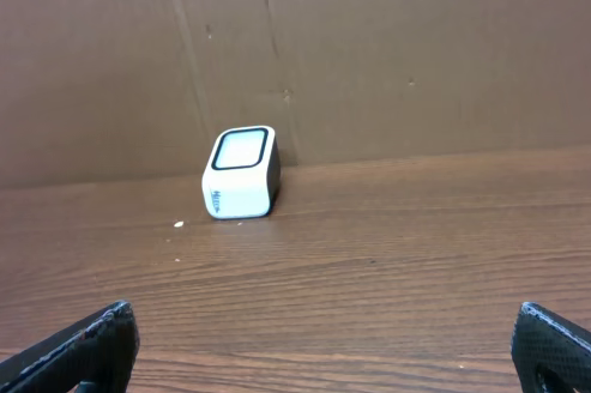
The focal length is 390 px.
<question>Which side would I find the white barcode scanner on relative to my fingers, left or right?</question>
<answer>left</answer>
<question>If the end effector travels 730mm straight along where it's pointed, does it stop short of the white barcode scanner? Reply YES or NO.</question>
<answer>NO</answer>
